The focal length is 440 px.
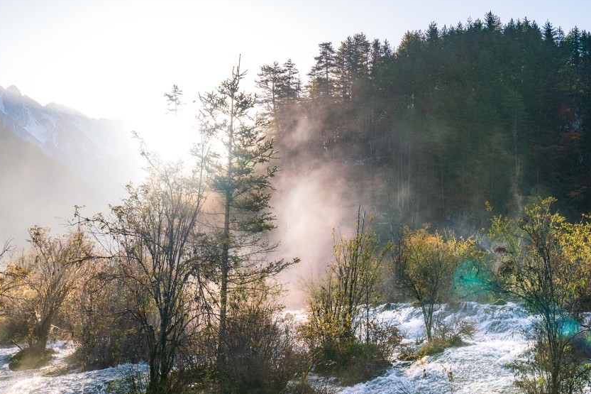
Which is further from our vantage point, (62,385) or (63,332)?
(63,332)

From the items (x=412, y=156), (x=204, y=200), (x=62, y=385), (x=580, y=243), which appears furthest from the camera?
(x=412, y=156)

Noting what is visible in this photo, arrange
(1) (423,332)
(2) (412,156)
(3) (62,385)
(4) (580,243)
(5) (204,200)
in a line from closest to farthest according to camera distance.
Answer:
(5) (204,200), (3) (62,385), (4) (580,243), (1) (423,332), (2) (412,156)

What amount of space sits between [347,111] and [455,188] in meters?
20.5

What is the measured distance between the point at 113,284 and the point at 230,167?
8.63 meters

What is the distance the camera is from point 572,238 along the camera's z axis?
60.5ft

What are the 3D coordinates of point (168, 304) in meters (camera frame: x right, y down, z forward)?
(-3.13, 2.66, 11.22)

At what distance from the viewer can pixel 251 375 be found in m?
12.8

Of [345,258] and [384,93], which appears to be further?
[384,93]

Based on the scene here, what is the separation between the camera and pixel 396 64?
214 ft

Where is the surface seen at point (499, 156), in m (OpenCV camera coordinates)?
(26.60, -5.28, 55.91)

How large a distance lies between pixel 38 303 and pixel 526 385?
20.6 meters

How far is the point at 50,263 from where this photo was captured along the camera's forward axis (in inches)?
845

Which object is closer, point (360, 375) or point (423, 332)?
point (360, 375)

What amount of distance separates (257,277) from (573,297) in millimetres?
11627

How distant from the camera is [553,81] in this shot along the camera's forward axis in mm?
59311

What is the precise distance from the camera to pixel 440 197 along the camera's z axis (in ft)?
189

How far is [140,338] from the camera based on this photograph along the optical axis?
38.6 ft

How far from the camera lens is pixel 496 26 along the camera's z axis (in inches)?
3044

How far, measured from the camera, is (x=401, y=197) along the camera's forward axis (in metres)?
59.4

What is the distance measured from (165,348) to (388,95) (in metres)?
59.4

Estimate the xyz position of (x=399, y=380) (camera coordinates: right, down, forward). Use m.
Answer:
(3.21, 5.64, 13.28)

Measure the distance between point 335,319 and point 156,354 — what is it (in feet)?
19.6
